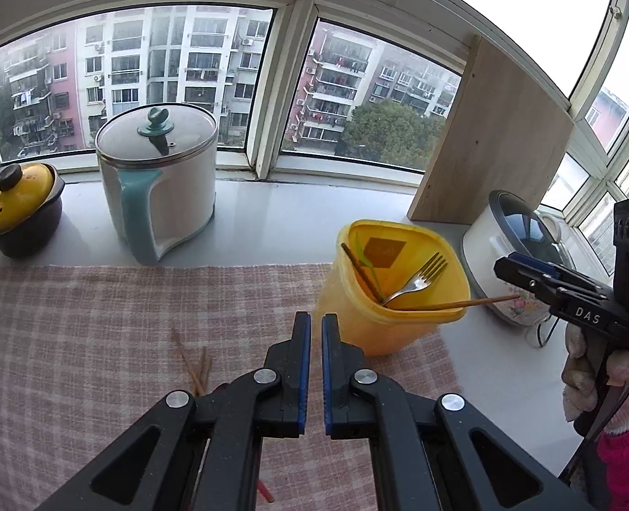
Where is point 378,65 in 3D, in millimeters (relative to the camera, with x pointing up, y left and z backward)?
(358, -121, -434)

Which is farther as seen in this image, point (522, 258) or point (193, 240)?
point (193, 240)

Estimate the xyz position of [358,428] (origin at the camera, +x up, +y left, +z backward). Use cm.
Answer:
(-4.8, -1.2, -6.6)

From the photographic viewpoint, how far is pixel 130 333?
0.891 ft

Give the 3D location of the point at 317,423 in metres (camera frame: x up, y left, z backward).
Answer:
(-0.187, -0.003, -0.274)

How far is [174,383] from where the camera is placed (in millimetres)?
257

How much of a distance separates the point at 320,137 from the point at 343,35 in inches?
8.72

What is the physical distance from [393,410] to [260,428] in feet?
0.12

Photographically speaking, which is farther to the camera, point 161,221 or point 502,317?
point 502,317

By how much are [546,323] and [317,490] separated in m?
0.62

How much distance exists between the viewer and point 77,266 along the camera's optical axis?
29.4 cm

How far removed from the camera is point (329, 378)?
0.08 m

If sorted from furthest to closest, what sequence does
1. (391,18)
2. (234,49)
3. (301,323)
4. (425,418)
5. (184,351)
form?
(234,49), (391,18), (184,351), (301,323), (425,418)

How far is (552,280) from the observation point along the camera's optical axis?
0.16 metres

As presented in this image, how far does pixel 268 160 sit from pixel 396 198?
1.001 feet

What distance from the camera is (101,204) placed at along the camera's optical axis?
1.224 ft

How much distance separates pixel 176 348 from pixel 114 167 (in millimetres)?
216

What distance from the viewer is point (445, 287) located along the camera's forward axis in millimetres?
299

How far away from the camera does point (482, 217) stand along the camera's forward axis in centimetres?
47.1

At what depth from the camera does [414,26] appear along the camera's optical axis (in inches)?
12.48

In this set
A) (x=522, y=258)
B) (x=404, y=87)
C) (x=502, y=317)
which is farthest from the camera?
(x=404, y=87)

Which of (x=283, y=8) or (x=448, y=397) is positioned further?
(x=283, y=8)

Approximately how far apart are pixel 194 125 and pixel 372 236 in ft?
0.87
